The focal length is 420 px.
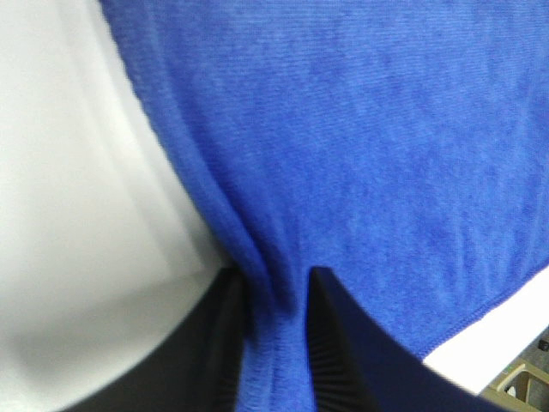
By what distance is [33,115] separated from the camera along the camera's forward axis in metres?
0.086

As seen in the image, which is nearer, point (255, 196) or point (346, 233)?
point (255, 196)

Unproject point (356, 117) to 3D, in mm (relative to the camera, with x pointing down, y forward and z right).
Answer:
(-23, 140, 28)

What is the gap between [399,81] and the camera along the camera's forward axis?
0.491 feet

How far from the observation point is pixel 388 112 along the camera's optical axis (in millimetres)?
148

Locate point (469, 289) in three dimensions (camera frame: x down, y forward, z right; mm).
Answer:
(49, 205, 94)

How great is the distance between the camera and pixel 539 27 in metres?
0.205

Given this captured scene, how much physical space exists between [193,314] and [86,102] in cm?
5.1

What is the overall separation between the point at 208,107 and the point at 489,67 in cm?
13.7

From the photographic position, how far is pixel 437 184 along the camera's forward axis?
174mm

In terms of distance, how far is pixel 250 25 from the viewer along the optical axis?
0.111 m

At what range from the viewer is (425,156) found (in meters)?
0.166

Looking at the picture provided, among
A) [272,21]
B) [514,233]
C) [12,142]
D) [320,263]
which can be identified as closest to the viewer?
[12,142]

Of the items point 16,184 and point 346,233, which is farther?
point 346,233

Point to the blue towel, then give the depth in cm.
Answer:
(360, 146), 14.3 cm

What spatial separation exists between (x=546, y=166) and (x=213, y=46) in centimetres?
21.2

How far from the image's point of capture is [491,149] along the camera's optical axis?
0.196m
